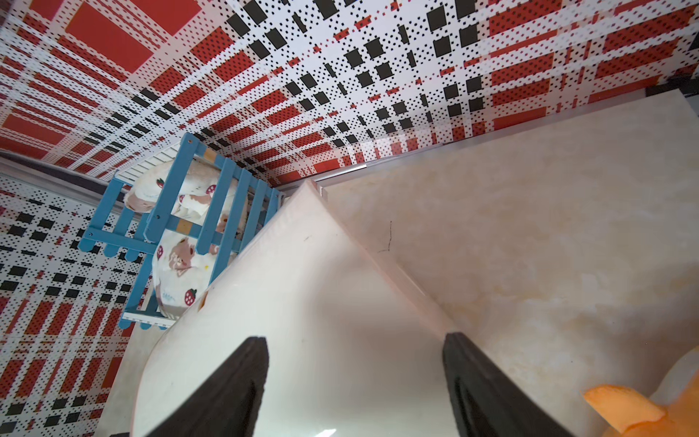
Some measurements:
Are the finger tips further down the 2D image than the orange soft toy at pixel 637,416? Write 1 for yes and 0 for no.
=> 0
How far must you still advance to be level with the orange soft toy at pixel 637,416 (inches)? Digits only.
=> 1.4
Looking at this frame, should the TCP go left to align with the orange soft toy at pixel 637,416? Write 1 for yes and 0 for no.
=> 0
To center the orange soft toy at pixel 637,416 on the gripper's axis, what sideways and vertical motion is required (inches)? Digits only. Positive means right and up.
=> [8.1, -4.5]
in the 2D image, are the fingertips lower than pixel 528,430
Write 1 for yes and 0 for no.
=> 0
